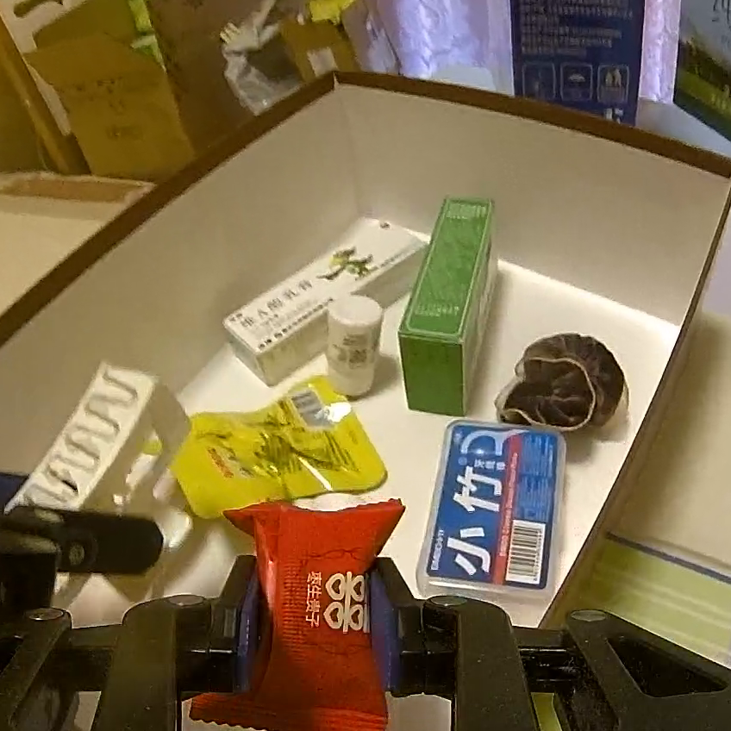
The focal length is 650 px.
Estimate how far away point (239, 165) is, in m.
0.34
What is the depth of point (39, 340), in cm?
27.7
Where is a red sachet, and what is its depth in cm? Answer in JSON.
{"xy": [320, 615], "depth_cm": 12.7}
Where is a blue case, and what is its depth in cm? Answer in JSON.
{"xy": [497, 512], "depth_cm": 25.3}
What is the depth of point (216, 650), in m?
0.10
